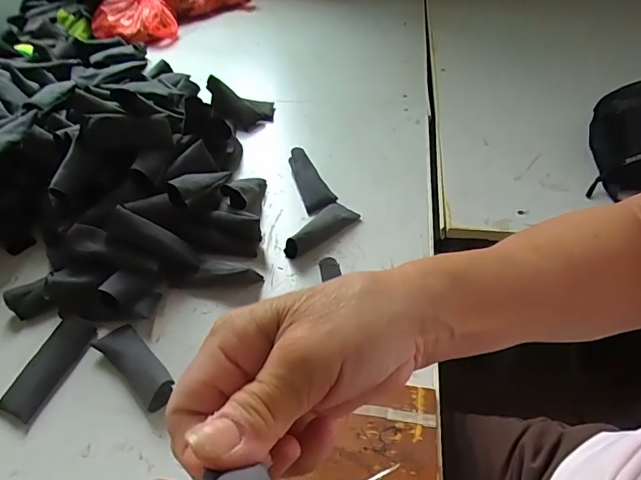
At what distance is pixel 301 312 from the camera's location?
171mm

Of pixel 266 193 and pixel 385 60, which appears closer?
pixel 266 193

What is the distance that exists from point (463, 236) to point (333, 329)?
1.442 feet

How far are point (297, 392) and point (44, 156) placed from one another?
1.734 feet

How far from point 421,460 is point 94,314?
36.9cm

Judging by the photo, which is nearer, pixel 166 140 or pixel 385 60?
pixel 166 140

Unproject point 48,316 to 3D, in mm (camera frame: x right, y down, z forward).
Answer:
(-306, 86, 510)

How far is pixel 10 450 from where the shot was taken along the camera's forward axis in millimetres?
416

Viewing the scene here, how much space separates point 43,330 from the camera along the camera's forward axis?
0.499 m

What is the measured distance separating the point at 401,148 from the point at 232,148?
26.1 cm

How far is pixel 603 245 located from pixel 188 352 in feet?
1.249

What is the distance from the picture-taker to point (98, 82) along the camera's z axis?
26.49 inches

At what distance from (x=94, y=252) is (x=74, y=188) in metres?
0.081

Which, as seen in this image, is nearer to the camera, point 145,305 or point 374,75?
point 145,305

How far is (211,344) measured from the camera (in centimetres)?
17.4

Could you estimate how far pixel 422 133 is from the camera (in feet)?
2.390

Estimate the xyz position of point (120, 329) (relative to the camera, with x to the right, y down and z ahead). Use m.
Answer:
(-0.209, 0.094, 0.475)

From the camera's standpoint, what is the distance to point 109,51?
2.917 ft

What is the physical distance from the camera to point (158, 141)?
22.15 inches

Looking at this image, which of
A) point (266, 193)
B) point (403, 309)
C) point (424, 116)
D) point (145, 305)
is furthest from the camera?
point (424, 116)

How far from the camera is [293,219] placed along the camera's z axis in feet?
1.969

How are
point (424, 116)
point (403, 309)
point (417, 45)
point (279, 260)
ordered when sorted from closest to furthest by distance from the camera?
1. point (403, 309)
2. point (279, 260)
3. point (424, 116)
4. point (417, 45)

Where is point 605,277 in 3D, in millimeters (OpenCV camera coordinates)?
(160, 21, 255)
